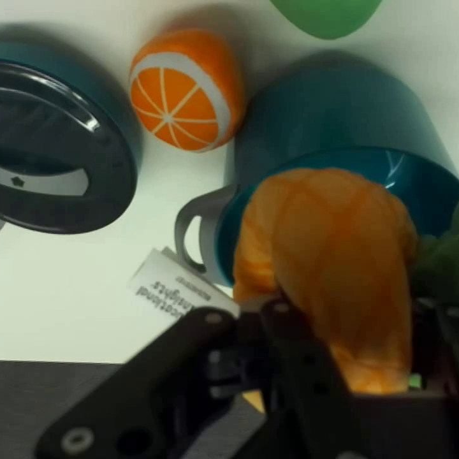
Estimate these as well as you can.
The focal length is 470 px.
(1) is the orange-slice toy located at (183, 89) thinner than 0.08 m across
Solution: Yes.
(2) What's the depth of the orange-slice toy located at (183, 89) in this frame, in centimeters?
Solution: 19.9 cm.
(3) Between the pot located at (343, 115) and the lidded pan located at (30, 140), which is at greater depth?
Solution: The lidded pan.
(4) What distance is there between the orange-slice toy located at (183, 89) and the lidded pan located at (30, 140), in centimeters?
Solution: 8.7 cm.
